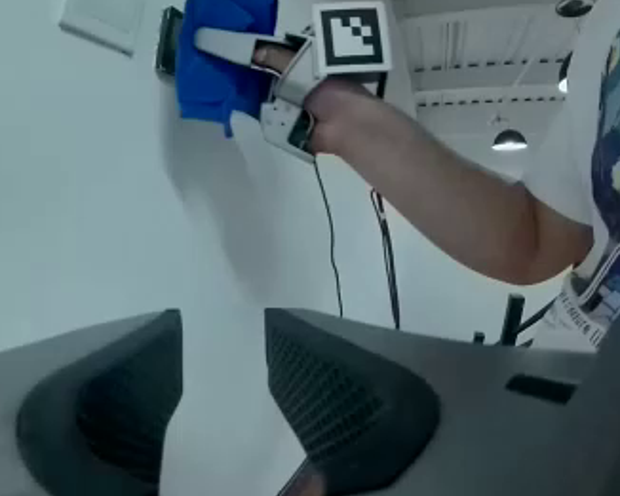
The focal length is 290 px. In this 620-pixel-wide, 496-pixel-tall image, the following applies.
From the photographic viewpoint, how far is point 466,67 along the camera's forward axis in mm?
2440

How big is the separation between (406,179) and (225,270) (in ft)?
0.914

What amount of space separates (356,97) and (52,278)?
12.93 inches

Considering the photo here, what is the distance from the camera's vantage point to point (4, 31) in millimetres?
99

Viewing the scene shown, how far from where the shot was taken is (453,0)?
1.694 meters

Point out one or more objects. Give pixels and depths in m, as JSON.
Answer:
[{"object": "blue cloth", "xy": [219, 63], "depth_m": 0.232}]

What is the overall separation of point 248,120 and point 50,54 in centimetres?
31.0

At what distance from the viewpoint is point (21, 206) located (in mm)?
159

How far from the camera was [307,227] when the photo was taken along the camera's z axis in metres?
0.648

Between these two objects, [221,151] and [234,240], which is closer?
[221,151]

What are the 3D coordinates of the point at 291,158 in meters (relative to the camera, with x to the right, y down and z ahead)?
(-0.031, -0.175, 0.557)

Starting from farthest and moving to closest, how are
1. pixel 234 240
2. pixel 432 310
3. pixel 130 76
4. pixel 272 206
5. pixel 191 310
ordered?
pixel 432 310, pixel 272 206, pixel 234 240, pixel 191 310, pixel 130 76

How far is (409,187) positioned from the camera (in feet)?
0.896

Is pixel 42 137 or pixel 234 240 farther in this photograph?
pixel 234 240

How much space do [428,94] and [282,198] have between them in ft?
9.284

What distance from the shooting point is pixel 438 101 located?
105.93 inches

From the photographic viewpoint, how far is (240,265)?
0.453 meters

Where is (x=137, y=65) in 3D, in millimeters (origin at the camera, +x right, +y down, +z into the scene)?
(-179, -196, 229)
